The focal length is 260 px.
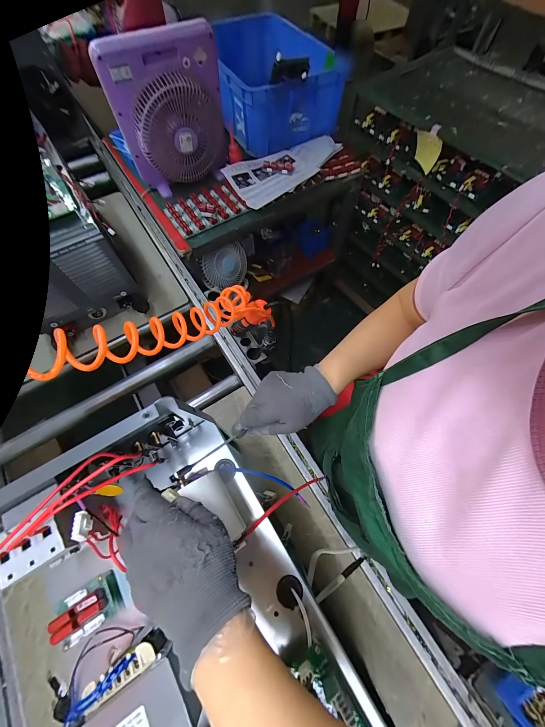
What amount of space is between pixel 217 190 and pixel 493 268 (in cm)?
93.4

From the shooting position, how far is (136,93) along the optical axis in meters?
0.670

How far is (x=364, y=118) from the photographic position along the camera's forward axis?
0.930 metres

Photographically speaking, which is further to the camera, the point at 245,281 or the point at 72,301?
the point at 245,281

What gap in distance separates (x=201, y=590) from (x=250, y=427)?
0.164 meters

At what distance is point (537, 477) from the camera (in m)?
0.140

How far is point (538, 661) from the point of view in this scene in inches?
5.32

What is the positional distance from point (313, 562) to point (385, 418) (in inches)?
13.12

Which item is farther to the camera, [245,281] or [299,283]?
[299,283]

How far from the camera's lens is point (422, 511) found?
0.195m

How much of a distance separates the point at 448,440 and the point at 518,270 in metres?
0.120

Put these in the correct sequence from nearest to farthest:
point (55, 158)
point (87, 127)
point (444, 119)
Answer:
point (55, 158)
point (444, 119)
point (87, 127)

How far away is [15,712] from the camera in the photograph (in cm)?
44.1

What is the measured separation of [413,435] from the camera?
208 millimetres

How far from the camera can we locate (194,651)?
0.185 m

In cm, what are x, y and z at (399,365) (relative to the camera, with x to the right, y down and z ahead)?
(11.4, 0.1, 23.4)

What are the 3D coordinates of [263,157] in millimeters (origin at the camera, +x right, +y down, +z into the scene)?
(-32, -725, 923)

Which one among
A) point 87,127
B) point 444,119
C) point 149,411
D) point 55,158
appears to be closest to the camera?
point 149,411

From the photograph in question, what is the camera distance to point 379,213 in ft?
3.610

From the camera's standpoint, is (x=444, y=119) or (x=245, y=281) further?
(x=245, y=281)

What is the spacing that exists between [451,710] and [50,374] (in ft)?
2.620

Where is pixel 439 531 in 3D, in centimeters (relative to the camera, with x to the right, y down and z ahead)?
(11.6, 11.7, 18.2)

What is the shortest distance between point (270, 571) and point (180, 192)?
1054 millimetres
